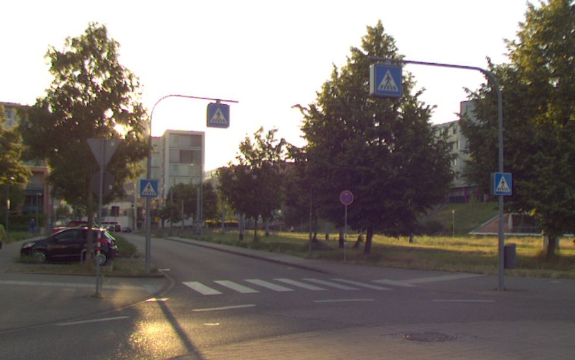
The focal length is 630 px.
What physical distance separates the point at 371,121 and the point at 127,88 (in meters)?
12.0

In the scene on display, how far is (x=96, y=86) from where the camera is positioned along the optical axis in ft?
73.0

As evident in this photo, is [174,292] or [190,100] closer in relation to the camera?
[174,292]

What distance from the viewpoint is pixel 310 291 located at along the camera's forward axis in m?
17.6

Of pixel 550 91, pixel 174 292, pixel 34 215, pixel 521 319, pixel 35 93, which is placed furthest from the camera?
pixel 34 215

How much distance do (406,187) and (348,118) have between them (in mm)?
4117

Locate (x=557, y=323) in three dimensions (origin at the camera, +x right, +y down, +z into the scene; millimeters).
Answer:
(4606, 2369, 10437)

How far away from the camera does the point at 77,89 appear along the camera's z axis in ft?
65.6

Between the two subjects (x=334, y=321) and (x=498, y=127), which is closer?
(x=334, y=321)

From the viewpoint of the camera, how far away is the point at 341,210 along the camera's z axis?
29025mm

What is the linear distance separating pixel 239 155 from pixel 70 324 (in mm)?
36109

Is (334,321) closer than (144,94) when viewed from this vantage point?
Yes

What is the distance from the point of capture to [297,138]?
30.3 metres

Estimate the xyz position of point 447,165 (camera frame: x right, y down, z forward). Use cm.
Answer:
(744, -66, 2904)

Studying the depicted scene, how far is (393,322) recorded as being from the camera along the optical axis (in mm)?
11081

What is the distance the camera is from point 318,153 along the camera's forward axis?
2838 cm

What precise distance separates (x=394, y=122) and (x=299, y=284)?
1205 centimetres

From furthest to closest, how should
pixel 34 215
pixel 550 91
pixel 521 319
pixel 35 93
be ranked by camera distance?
1. pixel 34 215
2. pixel 550 91
3. pixel 35 93
4. pixel 521 319

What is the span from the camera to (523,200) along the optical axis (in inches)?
1059

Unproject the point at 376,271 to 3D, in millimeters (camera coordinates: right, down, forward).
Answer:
(3496, 3463, 24313)

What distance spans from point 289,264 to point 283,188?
13519 millimetres

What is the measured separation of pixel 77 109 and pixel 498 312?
1380 centimetres

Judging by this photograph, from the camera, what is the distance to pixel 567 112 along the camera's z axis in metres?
22.7
